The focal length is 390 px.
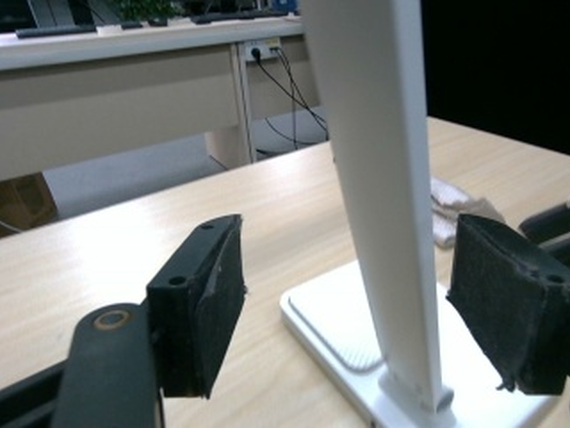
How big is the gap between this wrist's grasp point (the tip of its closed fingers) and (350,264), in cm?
23.3

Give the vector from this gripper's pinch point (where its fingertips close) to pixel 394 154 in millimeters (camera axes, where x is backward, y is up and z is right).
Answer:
(-7, 26, 15)

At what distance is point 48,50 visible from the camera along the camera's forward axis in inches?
51.97

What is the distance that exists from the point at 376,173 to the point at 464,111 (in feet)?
4.569

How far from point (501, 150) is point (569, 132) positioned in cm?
74.3

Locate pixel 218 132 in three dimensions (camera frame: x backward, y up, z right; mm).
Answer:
(-2100, 432, -350)

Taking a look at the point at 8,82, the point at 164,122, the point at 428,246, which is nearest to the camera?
the point at 428,246

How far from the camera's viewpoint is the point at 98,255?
0.412m

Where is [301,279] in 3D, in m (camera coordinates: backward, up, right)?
(-0.352, -0.059, 0.016)

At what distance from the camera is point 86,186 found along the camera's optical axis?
7.037 feet

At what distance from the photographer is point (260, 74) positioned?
1727mm

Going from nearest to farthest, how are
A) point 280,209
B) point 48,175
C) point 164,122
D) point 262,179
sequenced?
point 280,209 < point 262,179 < point 164,122 < point 48,175

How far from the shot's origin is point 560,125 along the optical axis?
109.0 centimetres

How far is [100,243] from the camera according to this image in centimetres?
43.2

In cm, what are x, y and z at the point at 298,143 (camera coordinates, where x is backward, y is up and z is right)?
(-230.7, 41.9, 8.5)

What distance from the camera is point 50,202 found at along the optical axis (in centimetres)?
185.3

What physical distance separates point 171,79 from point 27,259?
129.5cm

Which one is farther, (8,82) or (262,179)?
(8,82)

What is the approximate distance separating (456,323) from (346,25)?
237 millimetres

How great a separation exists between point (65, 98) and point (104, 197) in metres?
0.696

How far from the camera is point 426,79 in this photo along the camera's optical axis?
1409 mm

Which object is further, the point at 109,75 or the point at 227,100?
the point at 227,100

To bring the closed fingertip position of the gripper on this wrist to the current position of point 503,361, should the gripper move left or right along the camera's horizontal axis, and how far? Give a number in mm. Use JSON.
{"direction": "right", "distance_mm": 26}

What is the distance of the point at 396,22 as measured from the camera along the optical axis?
95mm

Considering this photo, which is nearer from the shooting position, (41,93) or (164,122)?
(41,93)

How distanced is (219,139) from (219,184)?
165.4 cm

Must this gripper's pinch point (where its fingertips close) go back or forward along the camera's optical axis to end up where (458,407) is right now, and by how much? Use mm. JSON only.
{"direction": "forward", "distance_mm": 104}
